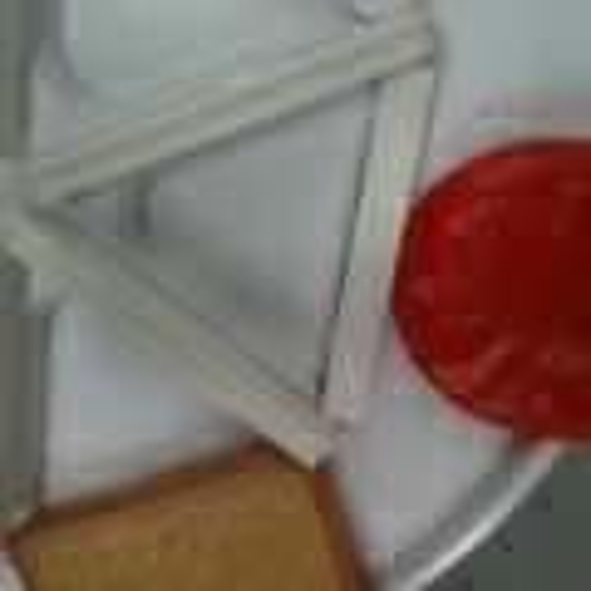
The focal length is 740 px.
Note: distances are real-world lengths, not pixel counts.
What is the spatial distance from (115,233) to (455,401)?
8.3 centimetres

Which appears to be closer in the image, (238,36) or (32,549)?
(238,36)

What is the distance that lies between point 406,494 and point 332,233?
2.75 inches

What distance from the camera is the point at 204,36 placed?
0.152 meters

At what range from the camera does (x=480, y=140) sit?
15.5 cm

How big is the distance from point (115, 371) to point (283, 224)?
0.056 m

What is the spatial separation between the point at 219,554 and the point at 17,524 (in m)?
0.053

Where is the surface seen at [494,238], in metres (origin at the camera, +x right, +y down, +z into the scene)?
(0.036, -0.016, 0.153)

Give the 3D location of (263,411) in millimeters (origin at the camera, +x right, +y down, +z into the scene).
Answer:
(-12, 20, 161)

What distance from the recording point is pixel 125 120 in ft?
0.503

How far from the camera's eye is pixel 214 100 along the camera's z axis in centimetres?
14.0

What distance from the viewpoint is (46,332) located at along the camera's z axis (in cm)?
17.8

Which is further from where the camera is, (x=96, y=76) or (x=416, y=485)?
(x=416, y=485)

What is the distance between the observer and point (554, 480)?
230 millimetres

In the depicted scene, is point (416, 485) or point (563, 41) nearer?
point (563, 41)

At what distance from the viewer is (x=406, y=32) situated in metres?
0.138

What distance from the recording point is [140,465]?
0.623 feet

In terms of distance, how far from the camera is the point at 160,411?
0.185 meters

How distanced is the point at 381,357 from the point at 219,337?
0.038 metres

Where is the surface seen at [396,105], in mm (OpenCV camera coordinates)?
(15, -42, 147)
